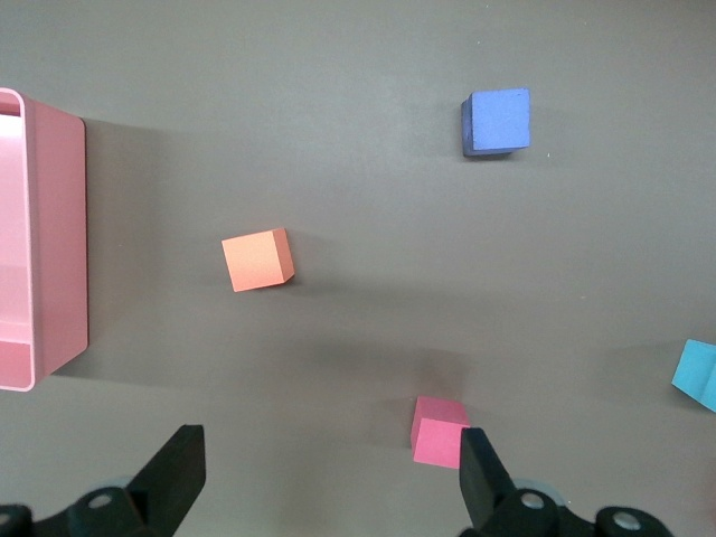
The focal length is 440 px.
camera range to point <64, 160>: 49.3 centimetres
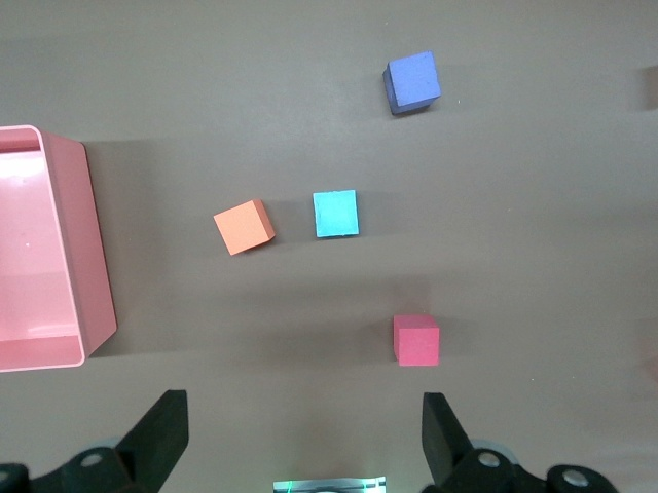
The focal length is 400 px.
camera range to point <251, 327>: 64.0 centimetres
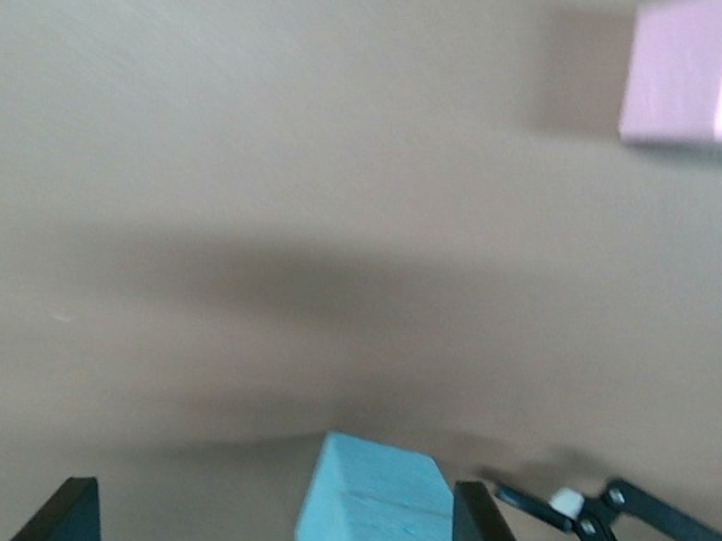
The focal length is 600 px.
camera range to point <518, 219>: 30.9 centimetres
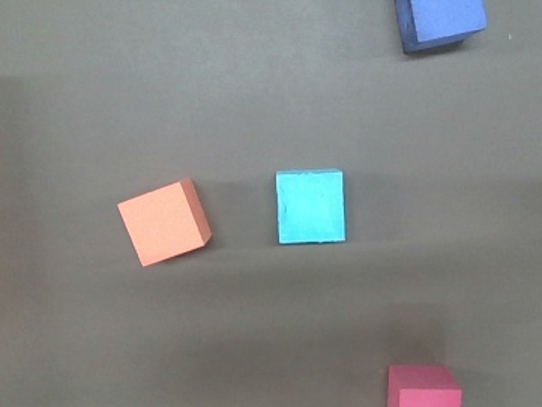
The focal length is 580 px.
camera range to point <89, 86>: 56.1 centimetres
